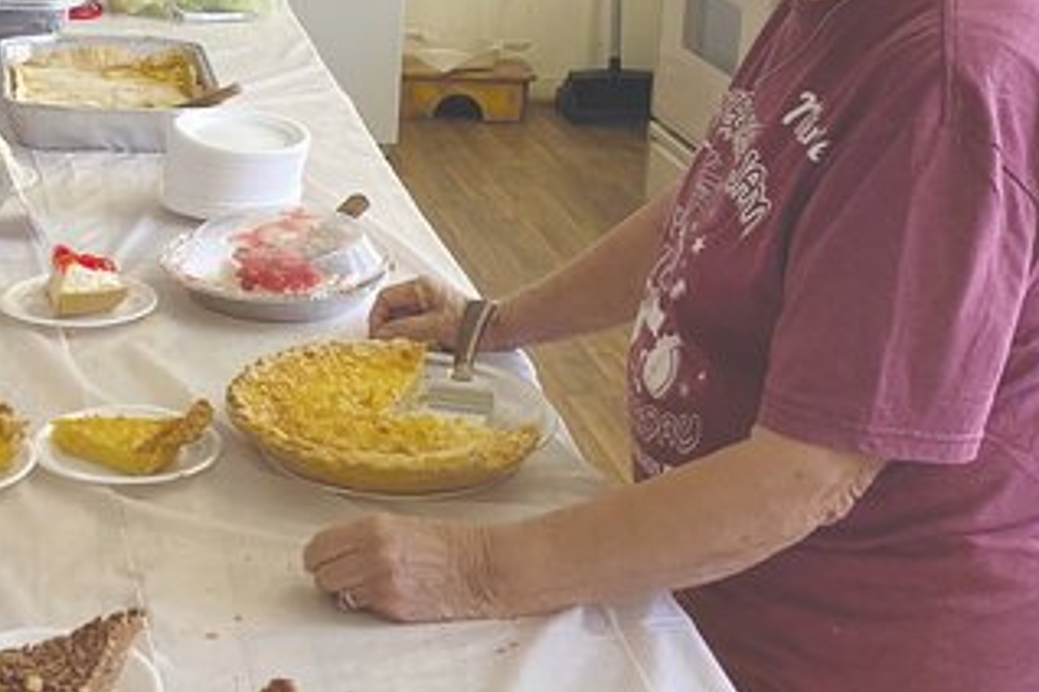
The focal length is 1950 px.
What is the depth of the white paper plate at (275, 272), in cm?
184.0
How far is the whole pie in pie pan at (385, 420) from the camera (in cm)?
155.1
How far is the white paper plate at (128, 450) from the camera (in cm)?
151.1
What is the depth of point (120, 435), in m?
1.52
